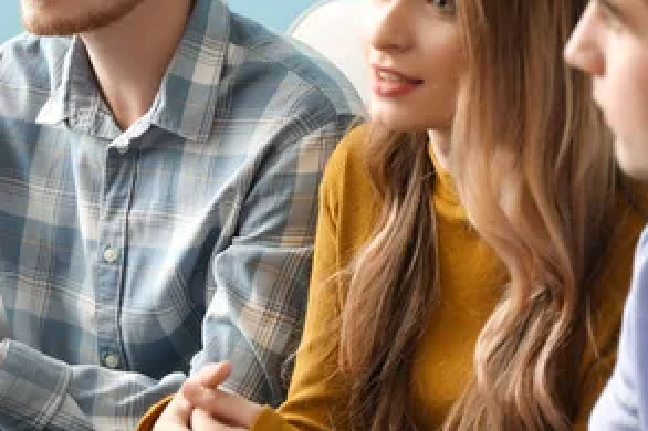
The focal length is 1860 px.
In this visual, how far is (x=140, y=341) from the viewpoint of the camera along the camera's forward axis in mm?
2024

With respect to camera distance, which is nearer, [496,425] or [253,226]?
[496,425]

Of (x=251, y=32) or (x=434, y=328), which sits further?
(x=251, y=32)

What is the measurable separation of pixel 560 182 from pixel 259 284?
0.37 metres

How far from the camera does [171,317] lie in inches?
78.6

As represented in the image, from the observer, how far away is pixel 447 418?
1.69 metres

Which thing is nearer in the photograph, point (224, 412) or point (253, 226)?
point (224, 412)

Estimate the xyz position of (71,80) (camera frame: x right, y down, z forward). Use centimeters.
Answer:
(-28, -15, 208)

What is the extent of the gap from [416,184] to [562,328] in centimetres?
22

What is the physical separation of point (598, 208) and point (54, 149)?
710 mm

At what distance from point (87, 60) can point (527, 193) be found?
0.66 metres

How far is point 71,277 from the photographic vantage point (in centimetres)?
209

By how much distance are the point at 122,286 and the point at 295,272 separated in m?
0.23

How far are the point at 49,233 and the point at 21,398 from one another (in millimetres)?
262

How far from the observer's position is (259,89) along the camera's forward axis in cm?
200

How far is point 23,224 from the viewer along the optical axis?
2112 millimetres

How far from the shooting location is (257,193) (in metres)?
1.94

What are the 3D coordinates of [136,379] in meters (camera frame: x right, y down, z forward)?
(-0.19, 0.17, 1.93)

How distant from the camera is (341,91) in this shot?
6.55 feet

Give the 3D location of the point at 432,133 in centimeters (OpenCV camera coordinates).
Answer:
(10, -8, 173)

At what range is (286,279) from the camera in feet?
6.21
